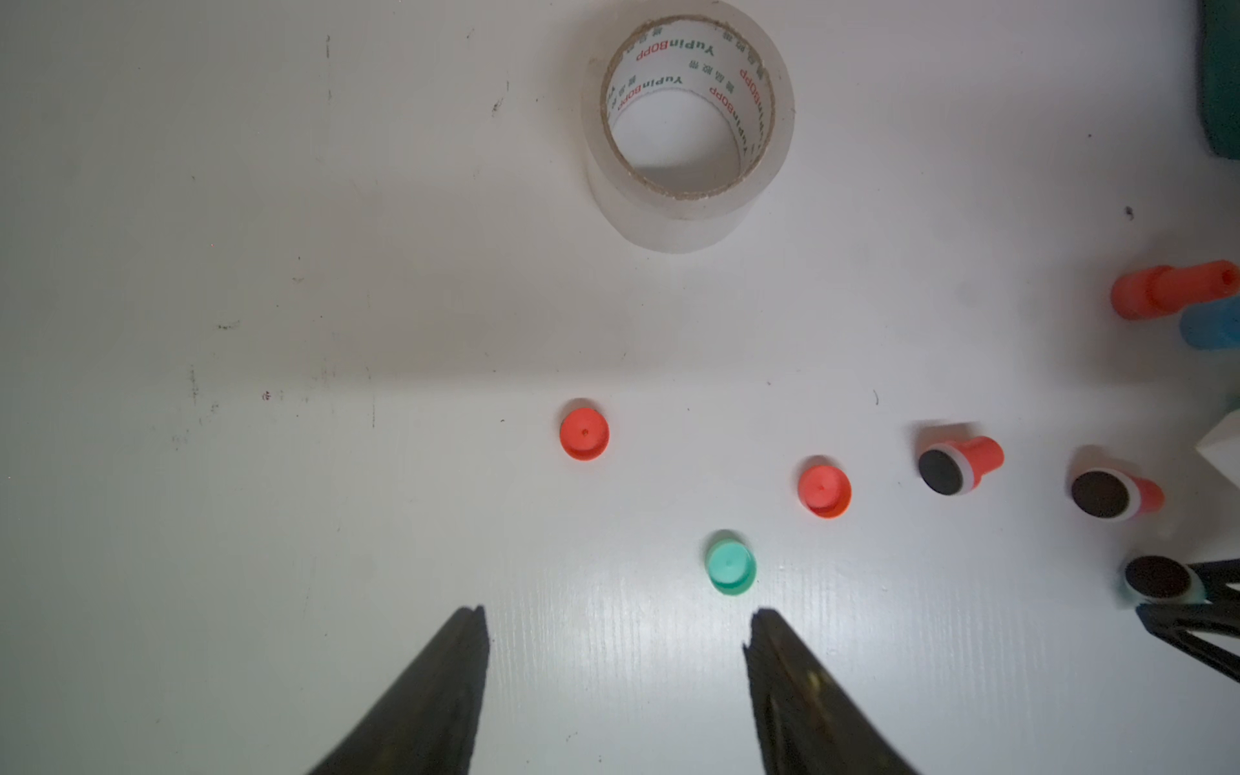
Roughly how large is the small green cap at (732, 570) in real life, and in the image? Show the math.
Physical size ≈ 2.9 cm
Edge pixels: (718, 541), (743, 591)
Size in the image = √((743 - 718)² + (591 - 541)²) = 56 px
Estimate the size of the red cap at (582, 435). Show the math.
Physical size ≈ 2.6 cm
Edge pixels: (566, 452), (602, 416)
Size in the image = √((602 - 566)² + (452 - 416)²) = 51 px
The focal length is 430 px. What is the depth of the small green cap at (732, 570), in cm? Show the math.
Distance = focal length · physical size / size in the image = 430 · 2.9 / 56 = 22.3 cm
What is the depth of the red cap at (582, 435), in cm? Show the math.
Distance = focal length · physical size / size in the image = 430 · 2.6 / 51 = 21.9 cm
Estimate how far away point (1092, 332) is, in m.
0.245
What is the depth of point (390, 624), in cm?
23.1
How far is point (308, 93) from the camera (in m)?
0.237
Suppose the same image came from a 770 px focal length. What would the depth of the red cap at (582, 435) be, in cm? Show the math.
Distance = focal length · physical size / size in the image = 770 · 2.6 / 51 = 39.3 cm
